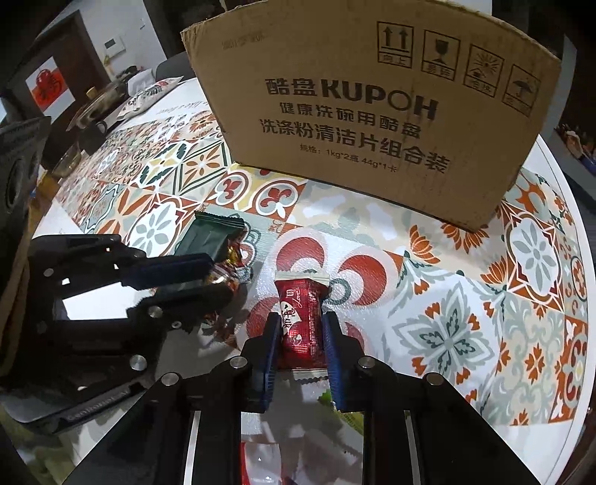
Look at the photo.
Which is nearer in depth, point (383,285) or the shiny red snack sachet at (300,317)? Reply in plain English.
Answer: The shiny red snack sachet at (300,317).
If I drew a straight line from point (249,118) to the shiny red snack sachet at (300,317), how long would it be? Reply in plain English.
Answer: That's roughly 14.6 centimeters.
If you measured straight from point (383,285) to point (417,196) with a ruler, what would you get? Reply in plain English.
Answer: 7.0 centimeters
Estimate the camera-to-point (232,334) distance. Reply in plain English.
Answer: The depth is 14.2 centimeters.
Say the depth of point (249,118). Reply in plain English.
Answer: Its depth is about 14.9 centimeters.
